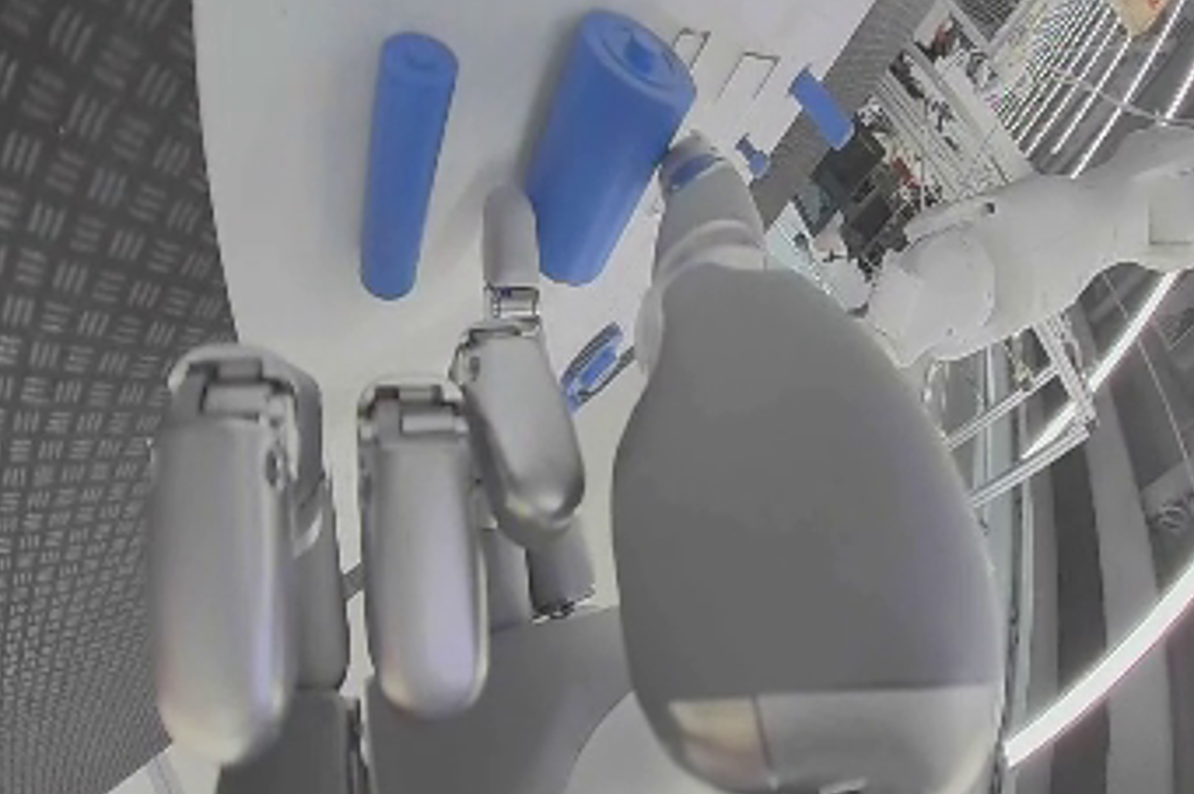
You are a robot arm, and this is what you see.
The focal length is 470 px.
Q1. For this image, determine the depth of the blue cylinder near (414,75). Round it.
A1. Maybe 7cm.

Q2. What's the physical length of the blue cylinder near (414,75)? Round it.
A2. It's about 5cm long.

